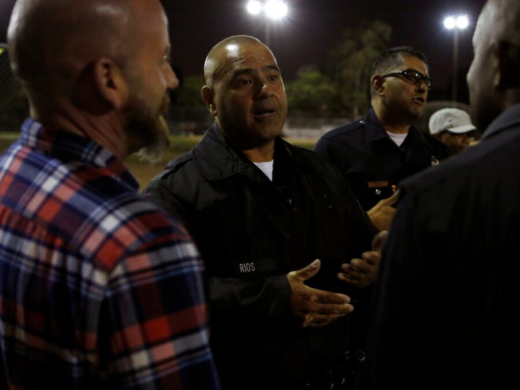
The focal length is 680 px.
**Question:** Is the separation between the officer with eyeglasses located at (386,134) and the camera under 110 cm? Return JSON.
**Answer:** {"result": false}

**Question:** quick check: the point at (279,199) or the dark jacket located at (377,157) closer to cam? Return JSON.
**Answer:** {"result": "point at (279,199)"}

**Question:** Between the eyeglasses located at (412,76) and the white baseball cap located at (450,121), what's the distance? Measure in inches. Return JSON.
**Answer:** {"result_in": 27.3}

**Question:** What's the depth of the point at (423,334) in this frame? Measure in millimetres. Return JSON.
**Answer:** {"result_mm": 946}

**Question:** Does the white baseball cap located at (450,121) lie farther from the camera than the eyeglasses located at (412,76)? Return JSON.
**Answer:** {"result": true}

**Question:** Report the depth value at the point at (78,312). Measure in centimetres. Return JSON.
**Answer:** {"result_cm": 91.6}

